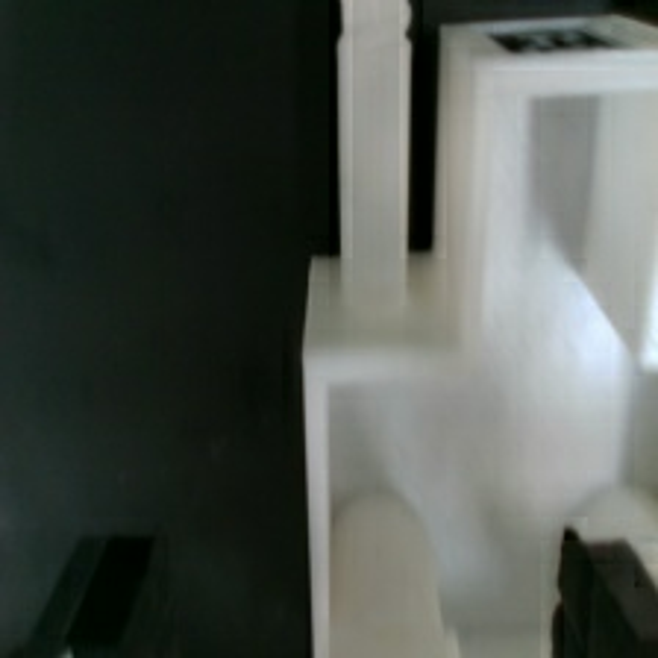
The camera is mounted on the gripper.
distance camera the spot at pixel [262, 186]
I need it in mm.

114 millimetres or so.

Are the camera and the spot at pixel [351, 559] less than 50 millimetres apart? Return a boolean.

False

Camera-to-spot at pixel [89, 292] range (mm)?

It's roughly 121 millimetres from the lens.

Estimate the true distance between the spot at pixel [536, 377] and the spot at pixel [351, 559]. I need it in mm.

Just about 56 millimetres.

Say how far the spot at pixel [60, 353] is from the spot at pixel [409, 148]. I need it in mm.

That's roughly 97 millimetres.

Tell me the distance from the viewpoint to the spot at pixel [204, 318]. I need it in mm.

I'd estimate 122 millimetres.

